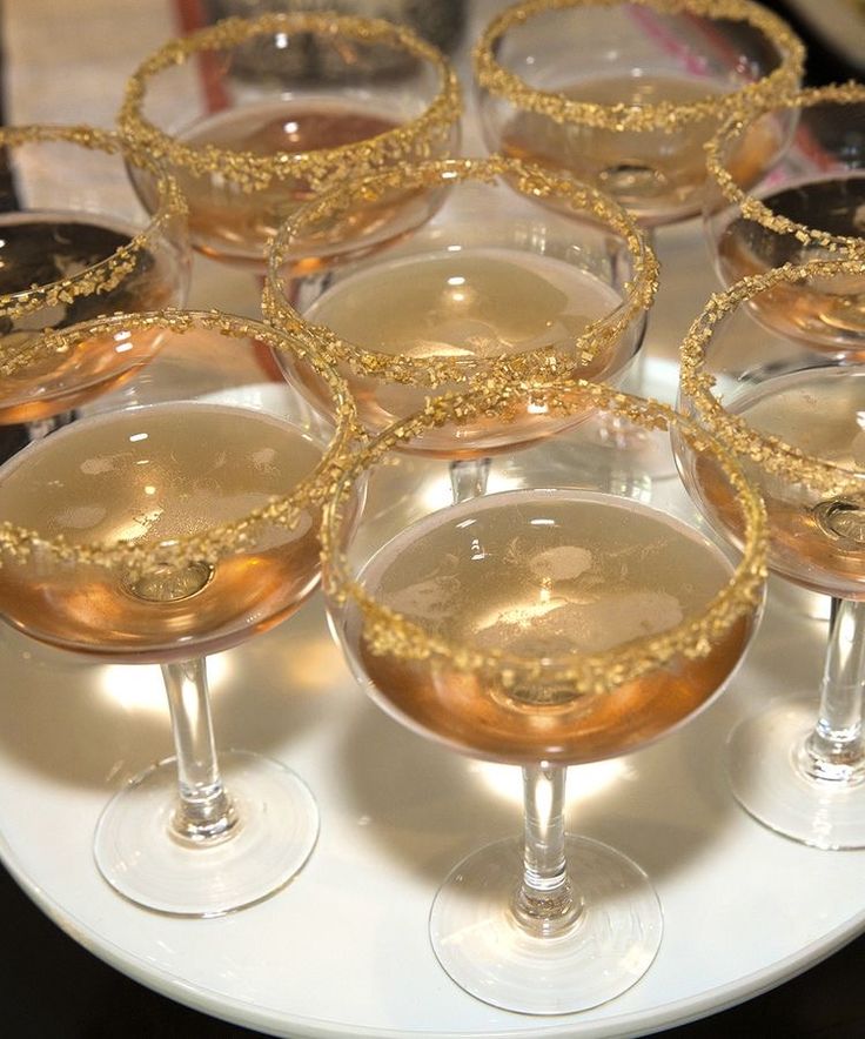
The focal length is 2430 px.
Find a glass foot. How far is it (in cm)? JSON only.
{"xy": [557, 957], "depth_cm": 60.1}
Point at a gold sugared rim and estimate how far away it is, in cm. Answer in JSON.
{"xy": [572, 665], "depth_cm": 50.6}
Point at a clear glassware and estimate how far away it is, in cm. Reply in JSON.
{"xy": [538, 657], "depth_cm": 54.7}
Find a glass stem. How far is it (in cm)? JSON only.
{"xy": [195, 756], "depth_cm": 63.2}
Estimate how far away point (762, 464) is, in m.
0.567
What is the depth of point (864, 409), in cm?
63.4
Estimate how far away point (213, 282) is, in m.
0.795
